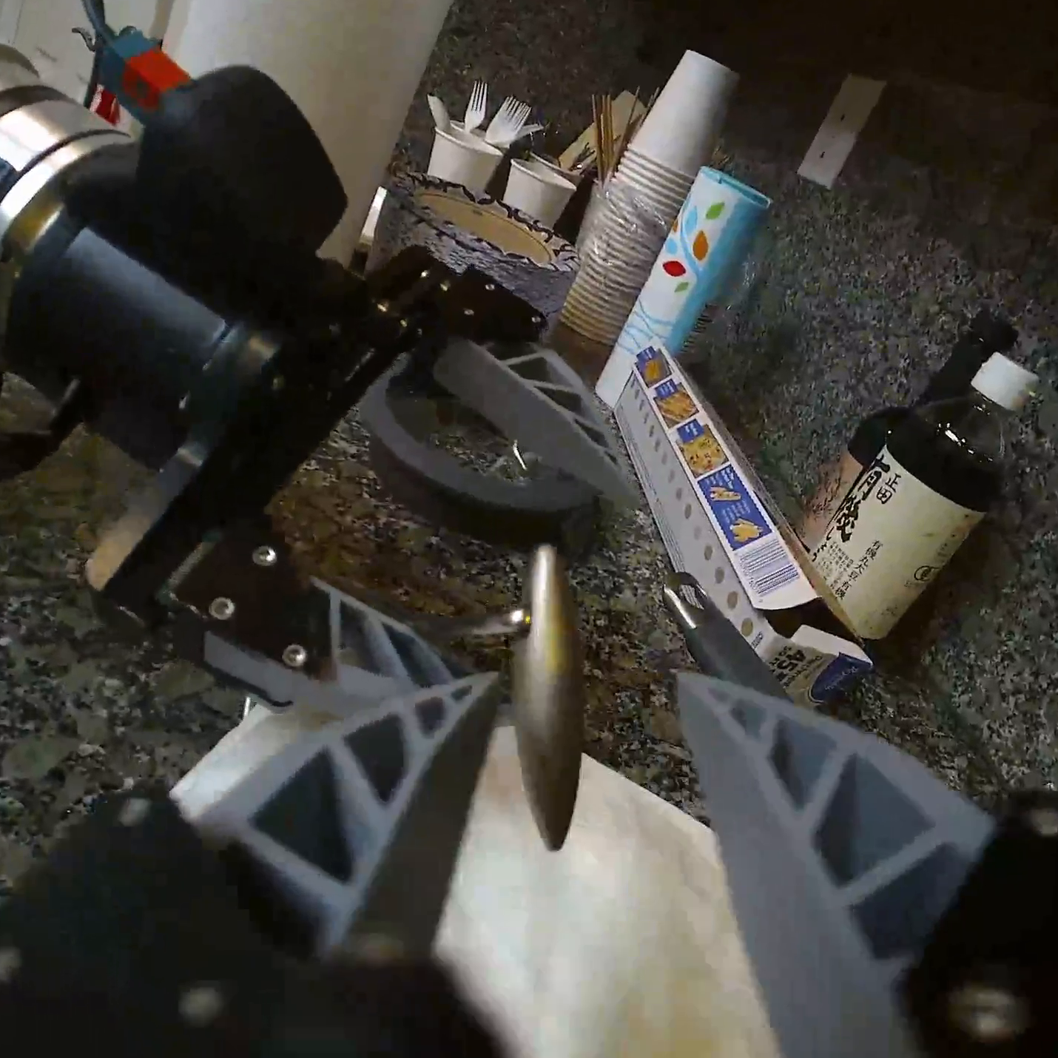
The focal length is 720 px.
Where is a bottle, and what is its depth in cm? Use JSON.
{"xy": [903, 518], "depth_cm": 39.2}
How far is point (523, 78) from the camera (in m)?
0.979
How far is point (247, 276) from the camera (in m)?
0.154
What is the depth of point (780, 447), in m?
0.682
